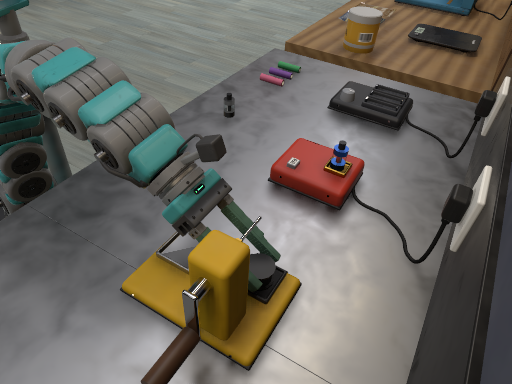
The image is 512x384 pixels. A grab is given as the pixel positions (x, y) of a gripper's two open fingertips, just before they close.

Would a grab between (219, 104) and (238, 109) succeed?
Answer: Yes

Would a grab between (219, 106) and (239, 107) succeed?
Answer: Yes

